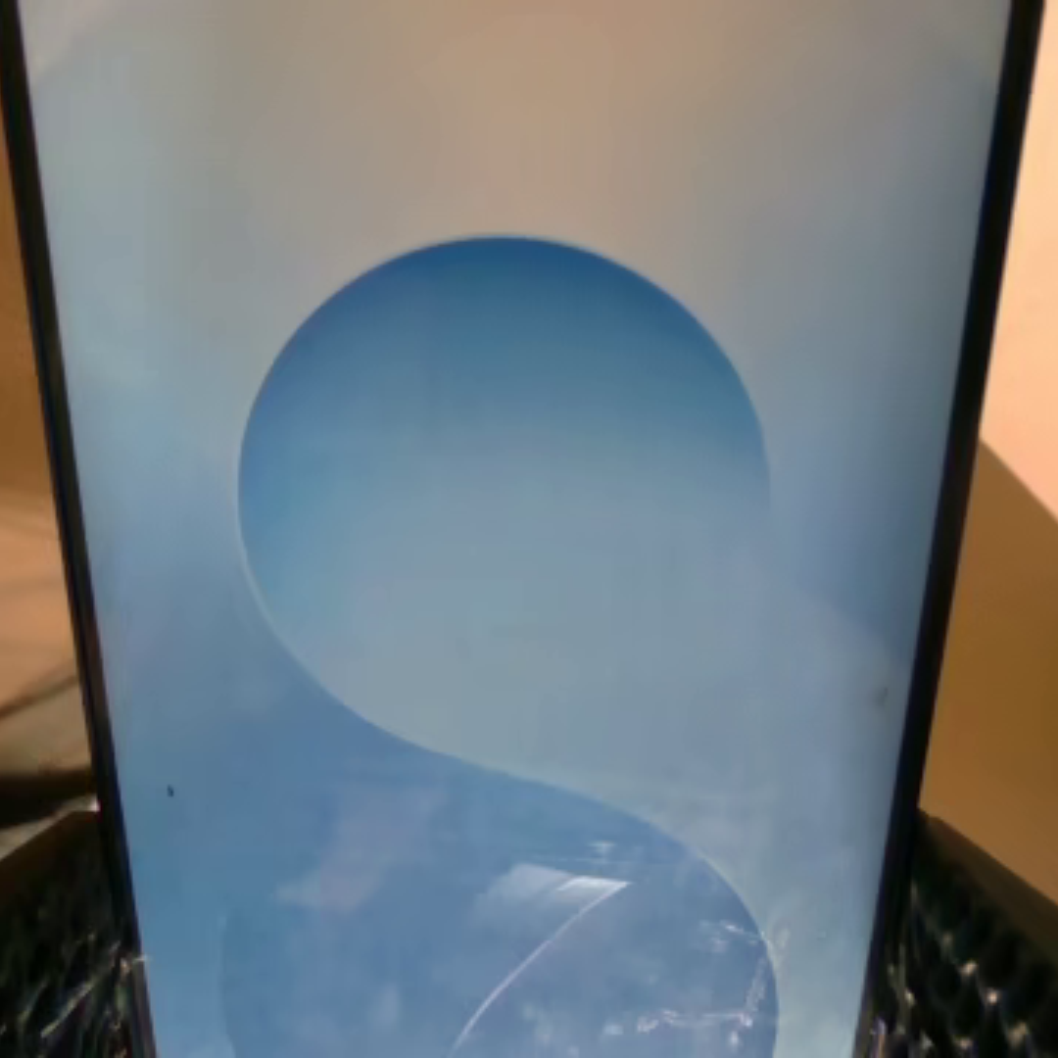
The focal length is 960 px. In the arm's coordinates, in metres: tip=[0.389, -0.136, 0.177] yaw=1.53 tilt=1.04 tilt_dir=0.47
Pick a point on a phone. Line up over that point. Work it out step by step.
Phone: at (512, 274)
Going straight down, the gripper lands at: (506, 868)
Gap right in the image: about 0.030 m
Gap up in the image: about 0.031 m
Image right, in the arm's axes = (cos(yaw), sin(yaw)) = (cos(1.53), sin(1.53)) = (0.041, 0.999)
Image up, in the arm's axes = (-sin(yaw), cos(yaw)) = (-0.999, 0.041)
Move = gap right * image right + gap up * image up = 0.030 * (0.041, 0.999) + 0.031 * (-0.999, 0.041) = (-0.030, 0.031) m
New position = tip + move = (0.389, -0.136) + (-0.030, 0.031) = (0.359, -0.105) m
Distance to move = sqrt((-0.030)^2 + 0.031^2) = 0.043 m
Lined up already (within 0.02 m)? 0.043 >= 0.02, so no
